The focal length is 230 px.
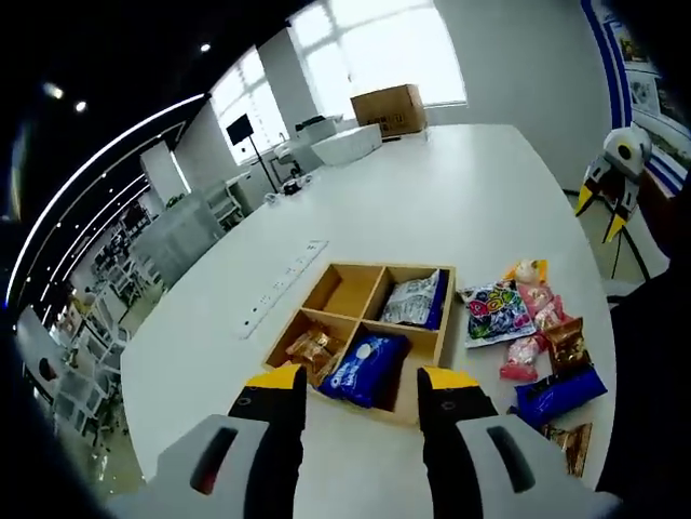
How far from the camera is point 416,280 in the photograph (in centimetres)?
28.1

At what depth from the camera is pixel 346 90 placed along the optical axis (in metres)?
2.030

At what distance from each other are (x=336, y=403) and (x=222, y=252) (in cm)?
70.3

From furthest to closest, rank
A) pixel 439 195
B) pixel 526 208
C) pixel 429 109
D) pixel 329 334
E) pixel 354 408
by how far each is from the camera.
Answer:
pixel 429 109 > pixel 439 195 > pixel 526 208 > pixel 329 334 > pixel 354 408

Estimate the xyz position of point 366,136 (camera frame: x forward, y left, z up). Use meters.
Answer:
(1.152, -0.047, 0.716)

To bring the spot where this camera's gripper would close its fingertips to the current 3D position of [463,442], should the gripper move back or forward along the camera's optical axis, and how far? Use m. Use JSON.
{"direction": "back", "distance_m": 0.077}

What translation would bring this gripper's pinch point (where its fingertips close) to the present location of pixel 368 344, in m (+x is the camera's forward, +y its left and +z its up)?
(0.110, -0.014, -0.038)

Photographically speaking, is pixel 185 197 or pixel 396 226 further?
pixel 185 197

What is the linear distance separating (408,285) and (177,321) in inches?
24.55

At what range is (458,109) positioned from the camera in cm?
164.0

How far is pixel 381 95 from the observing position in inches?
51.57

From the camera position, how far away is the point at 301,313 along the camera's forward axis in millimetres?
310

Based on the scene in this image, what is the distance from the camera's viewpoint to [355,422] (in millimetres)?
208

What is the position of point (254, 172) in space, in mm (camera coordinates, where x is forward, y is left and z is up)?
(2978, 1574, 1360)

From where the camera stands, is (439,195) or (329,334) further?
(439,195)

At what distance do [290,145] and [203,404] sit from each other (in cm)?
268.2

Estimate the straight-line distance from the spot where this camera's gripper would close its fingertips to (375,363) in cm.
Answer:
10.2

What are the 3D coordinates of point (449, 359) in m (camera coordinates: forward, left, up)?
(0.233, -0.107, -0.113)

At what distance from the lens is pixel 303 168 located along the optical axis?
4.114ft

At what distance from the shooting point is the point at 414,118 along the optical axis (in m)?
1.330

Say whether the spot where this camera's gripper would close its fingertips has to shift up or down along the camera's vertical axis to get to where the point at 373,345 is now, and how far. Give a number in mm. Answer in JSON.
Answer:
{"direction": "down", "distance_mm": 39}

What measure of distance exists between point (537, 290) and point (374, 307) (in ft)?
0.739

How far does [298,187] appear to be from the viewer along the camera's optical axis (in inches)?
38.22

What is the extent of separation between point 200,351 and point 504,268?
0.588 metres

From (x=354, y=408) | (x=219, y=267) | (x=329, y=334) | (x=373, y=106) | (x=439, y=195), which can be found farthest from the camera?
(x=373, y=106)

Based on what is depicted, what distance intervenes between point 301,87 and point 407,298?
2.987 m

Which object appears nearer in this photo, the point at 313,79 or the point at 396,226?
the point at 396,226
